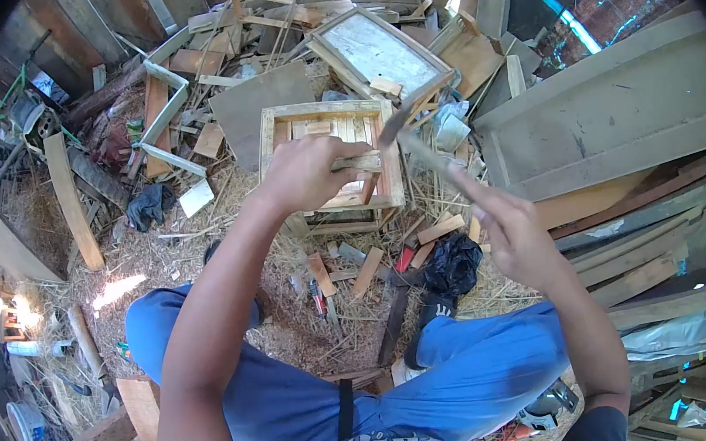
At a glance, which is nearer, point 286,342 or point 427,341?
point 427,341

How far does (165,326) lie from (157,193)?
2.233 ft

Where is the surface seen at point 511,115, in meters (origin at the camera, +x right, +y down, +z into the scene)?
(0.525, -0.364, 0.739)

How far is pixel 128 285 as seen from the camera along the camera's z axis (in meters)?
0.69

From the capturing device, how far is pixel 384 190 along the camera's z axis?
55.1 cm

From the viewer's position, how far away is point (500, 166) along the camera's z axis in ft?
2.63

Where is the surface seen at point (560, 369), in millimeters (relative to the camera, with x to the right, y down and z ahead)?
(352, 243, 299)

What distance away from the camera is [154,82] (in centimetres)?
75.1

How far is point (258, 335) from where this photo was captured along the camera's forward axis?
71.0 centimetres

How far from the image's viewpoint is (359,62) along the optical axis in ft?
2.12

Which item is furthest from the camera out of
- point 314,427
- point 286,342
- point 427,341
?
point 286,342

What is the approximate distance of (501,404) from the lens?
1.064 ft

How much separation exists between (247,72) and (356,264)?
82.8 centimetres

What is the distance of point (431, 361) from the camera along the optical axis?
0.60 m

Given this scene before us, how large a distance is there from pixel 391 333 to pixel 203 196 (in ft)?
2.40

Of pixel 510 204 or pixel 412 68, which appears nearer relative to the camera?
pixel 510 204

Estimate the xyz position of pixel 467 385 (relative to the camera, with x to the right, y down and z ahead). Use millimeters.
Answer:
(205, 288, 378)

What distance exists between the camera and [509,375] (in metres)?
0.34

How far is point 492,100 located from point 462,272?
0.69 metres

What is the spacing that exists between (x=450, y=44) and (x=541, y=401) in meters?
1.26

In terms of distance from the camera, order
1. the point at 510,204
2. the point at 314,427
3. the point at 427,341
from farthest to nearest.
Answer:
the point at 427,341
the point at 314,427
the point at 510,204

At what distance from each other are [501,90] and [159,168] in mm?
1295
